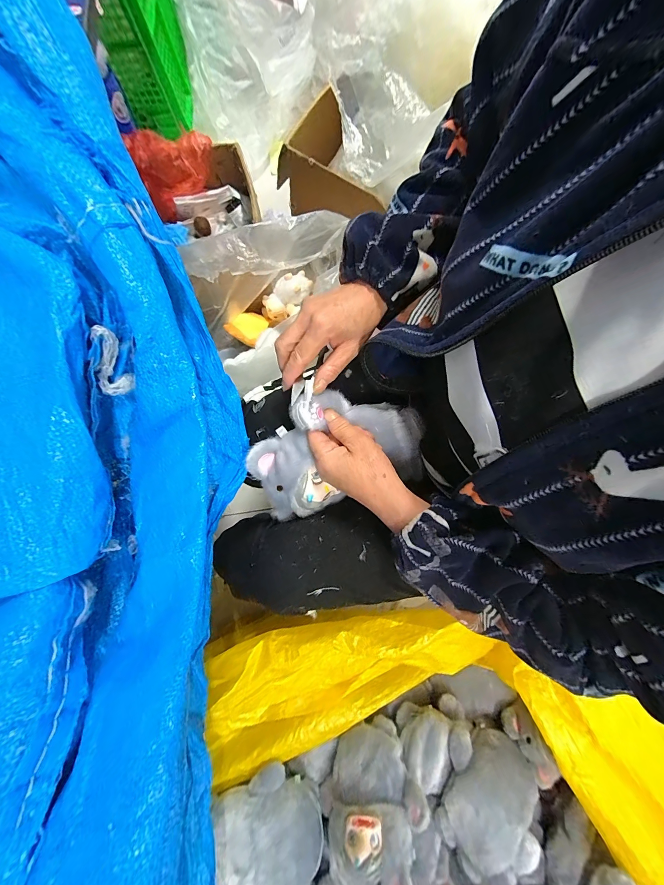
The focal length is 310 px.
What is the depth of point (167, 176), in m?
0.617
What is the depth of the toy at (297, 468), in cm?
34.7
